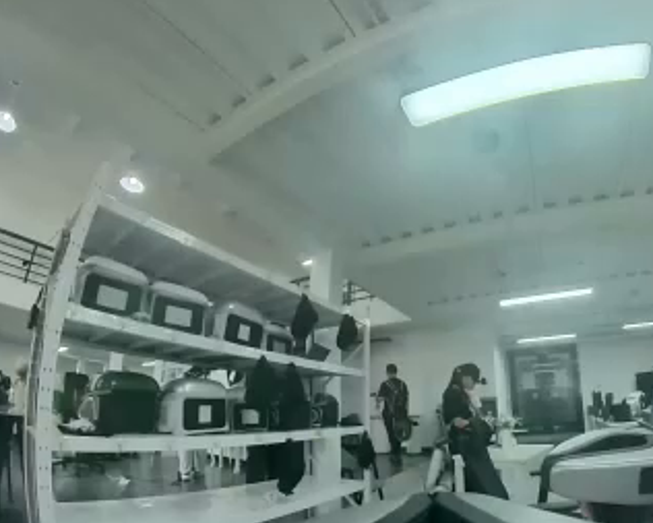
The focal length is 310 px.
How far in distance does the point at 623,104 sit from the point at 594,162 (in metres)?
0.574

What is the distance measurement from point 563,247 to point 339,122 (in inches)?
106.39

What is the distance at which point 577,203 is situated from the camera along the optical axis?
230.3 centimetres

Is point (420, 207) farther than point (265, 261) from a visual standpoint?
No

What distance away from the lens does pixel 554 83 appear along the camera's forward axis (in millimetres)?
1186

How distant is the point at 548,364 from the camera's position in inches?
207.72

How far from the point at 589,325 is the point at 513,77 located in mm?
5553

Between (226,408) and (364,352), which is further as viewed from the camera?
(364,352)

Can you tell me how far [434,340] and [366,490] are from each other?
13.222 feet

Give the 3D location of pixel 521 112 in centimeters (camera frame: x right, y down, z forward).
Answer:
(115.5, -103.3, 174.3)

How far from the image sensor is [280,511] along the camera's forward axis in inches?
53.70

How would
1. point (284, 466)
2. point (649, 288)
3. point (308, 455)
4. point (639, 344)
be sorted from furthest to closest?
1. point (639, 344)
2. point (649, 288)
3. point (308, 455)
4. point (284, 466)

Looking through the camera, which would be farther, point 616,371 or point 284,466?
point 616,371

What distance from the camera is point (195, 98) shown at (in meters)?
2.044

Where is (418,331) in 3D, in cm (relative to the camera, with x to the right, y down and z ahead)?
(174.9, 133.1, 576.9)

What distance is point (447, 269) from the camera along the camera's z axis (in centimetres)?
377.7

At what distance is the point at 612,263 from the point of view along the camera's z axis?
2949 millimetres

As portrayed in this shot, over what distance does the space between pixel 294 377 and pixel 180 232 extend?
3.048 feet

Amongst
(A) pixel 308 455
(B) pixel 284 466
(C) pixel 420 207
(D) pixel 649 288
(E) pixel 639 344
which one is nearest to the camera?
(B) pixel 284 466

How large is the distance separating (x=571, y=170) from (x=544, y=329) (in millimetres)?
4111

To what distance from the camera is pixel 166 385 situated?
1.442 m

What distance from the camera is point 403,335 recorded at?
587.4 cm

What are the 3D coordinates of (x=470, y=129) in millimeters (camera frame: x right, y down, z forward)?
(904, -944, 1981)
